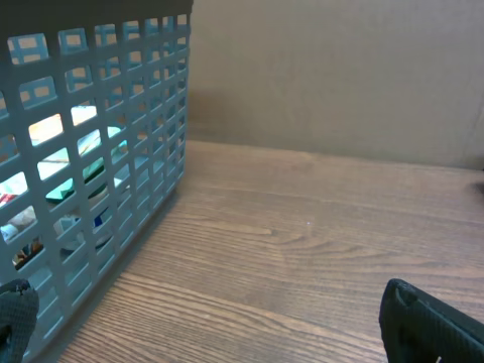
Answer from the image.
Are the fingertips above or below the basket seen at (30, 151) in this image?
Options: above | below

below

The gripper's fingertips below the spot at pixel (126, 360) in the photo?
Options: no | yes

no

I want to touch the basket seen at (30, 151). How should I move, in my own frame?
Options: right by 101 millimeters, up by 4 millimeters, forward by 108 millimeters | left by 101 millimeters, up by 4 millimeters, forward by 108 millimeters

left by 101 millimeters, up by 4 millimeters, forward by 108 millimeters

